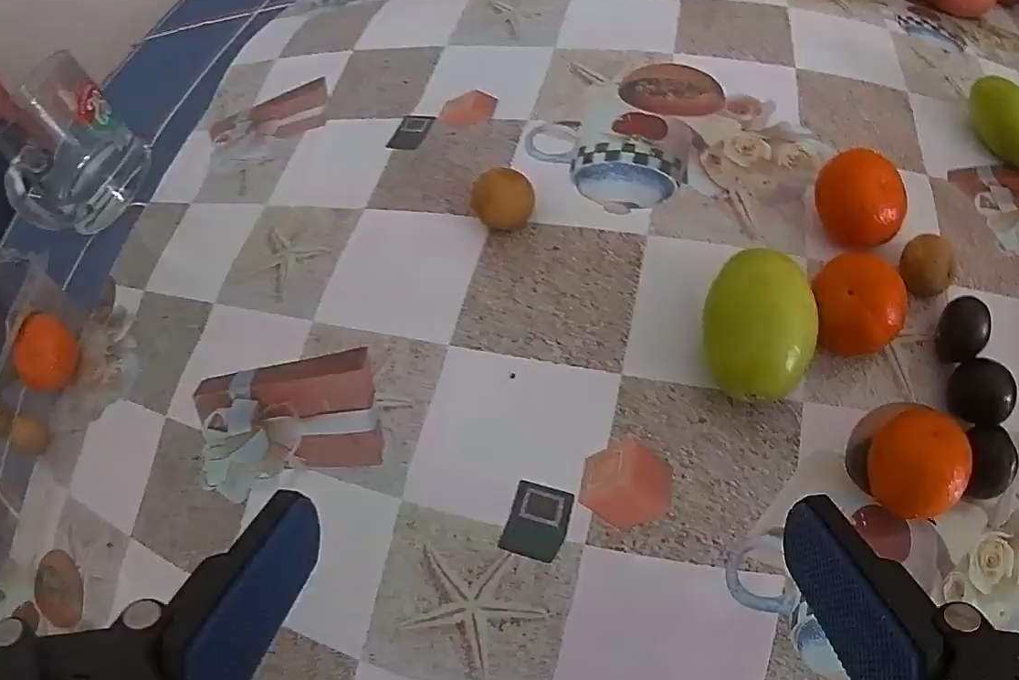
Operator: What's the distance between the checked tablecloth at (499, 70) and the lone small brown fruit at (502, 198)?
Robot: 11.4 centimetres.
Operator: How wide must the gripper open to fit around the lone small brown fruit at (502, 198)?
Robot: 2.7 centimetres.
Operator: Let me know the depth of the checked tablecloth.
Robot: 28.9 centimetres.
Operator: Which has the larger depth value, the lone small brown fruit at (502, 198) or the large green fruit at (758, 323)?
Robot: The lone small brown fruit.
